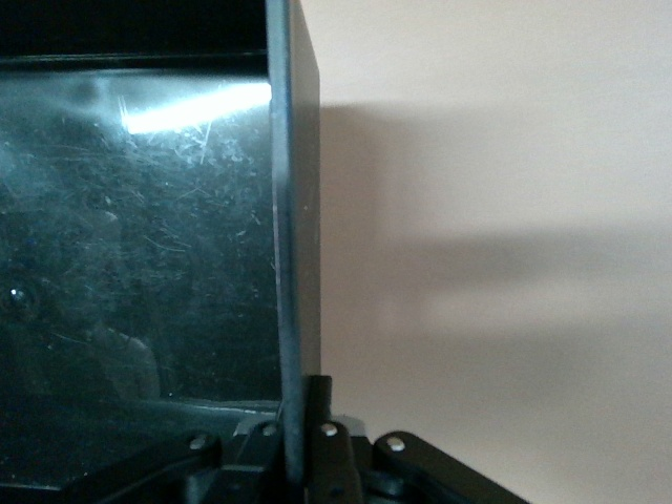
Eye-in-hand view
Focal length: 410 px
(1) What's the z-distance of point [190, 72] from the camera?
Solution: Around 181 mm.
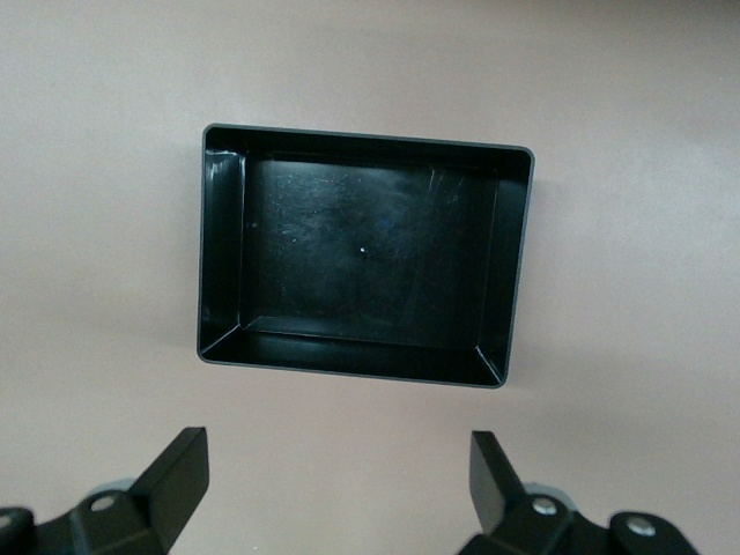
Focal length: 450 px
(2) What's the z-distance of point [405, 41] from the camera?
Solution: Around 503 mm.
